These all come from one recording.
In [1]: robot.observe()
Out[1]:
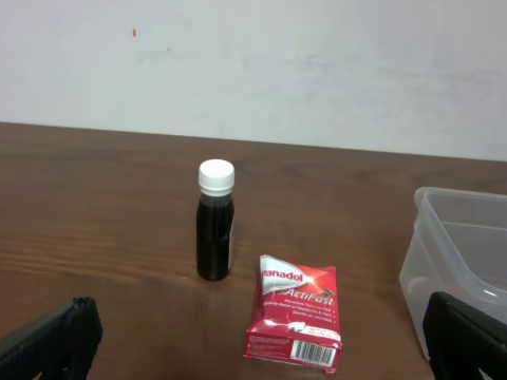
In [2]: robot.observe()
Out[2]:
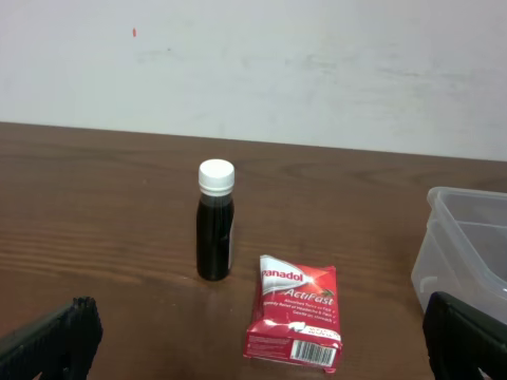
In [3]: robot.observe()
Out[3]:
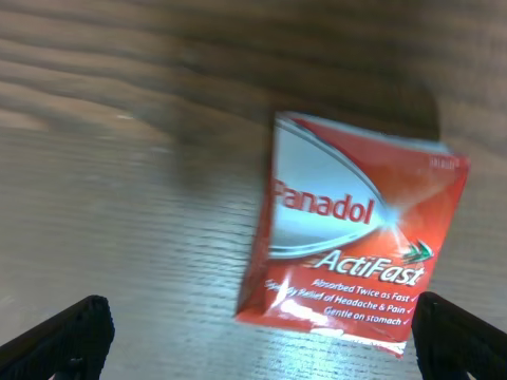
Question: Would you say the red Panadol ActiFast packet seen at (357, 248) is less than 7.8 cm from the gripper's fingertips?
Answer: yes

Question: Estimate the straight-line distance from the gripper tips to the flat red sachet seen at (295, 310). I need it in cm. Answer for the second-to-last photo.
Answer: 17.6

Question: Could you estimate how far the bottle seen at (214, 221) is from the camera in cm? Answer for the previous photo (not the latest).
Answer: 29.2

